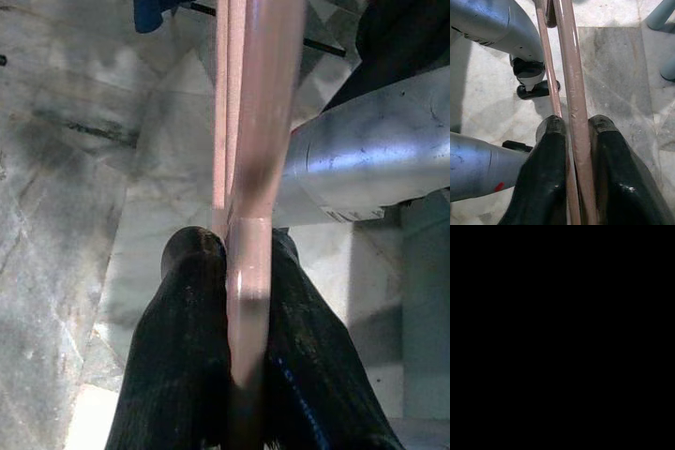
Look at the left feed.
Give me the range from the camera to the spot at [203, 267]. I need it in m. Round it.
Around 0.07 m.

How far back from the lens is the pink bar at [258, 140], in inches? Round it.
Around 2 in.

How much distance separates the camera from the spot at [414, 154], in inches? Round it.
Around 10 in.

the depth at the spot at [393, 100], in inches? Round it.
Around 11 in.

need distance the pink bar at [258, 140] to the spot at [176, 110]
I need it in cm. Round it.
Around 98 cm.

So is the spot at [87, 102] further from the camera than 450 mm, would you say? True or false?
True.

